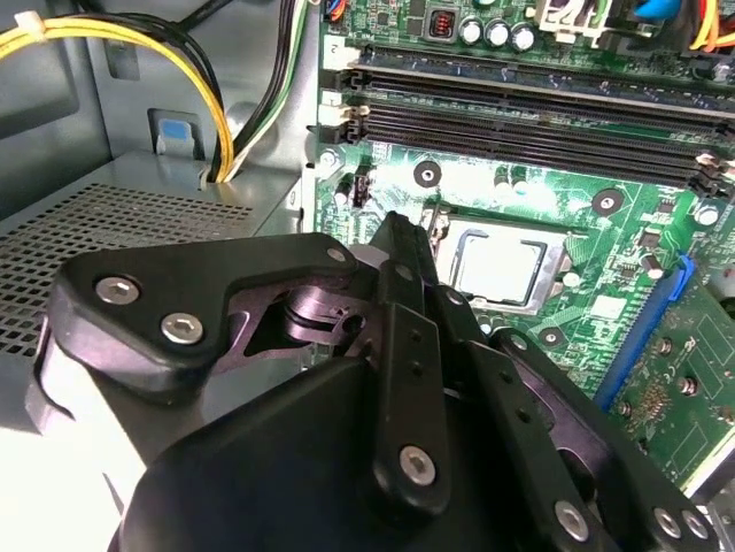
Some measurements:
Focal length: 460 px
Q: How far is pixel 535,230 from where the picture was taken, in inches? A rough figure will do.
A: Approx. 8 in
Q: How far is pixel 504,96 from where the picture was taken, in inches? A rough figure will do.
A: Approx. 7 in
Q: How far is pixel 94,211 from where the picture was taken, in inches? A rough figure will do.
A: Approx. 7 in
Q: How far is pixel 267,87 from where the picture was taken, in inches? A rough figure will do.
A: Approx. 8 in
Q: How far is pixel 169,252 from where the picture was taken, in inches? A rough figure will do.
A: Approx. 3 in
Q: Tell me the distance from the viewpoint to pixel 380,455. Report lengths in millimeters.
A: Approx. 63 mm
